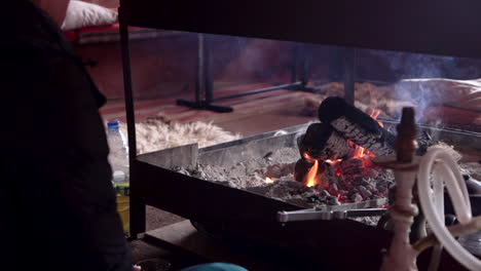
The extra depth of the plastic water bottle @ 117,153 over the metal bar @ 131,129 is 0.50 metres.
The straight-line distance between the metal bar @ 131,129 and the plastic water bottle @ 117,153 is 0.52 metres.
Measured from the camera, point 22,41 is 1.52 metres away.
